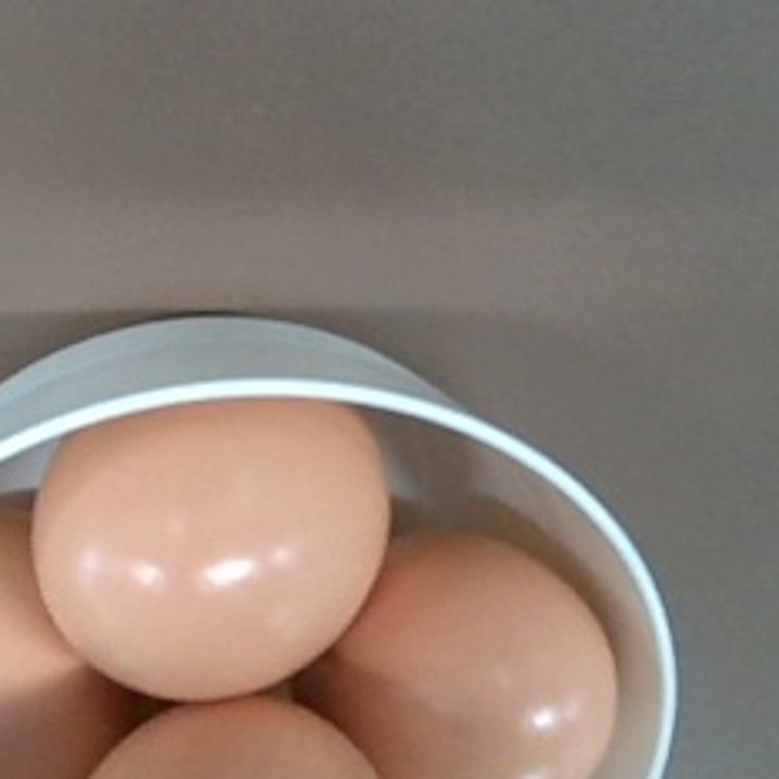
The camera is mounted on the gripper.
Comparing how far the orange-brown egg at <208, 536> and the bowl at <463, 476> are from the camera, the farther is the bowl.
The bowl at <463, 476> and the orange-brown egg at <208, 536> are 2 inches apart.
